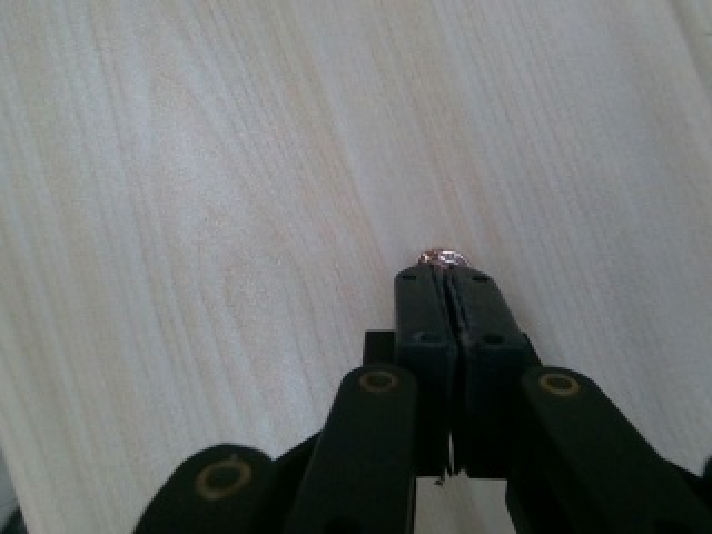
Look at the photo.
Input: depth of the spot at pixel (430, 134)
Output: about 11.8 centimetres
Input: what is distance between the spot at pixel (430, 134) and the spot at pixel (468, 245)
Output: about 2.9 centimetres
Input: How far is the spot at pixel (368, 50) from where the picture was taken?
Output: about 12.0 centimetres
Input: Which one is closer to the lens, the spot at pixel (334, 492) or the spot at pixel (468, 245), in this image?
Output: the spot at pixel (334, 492)
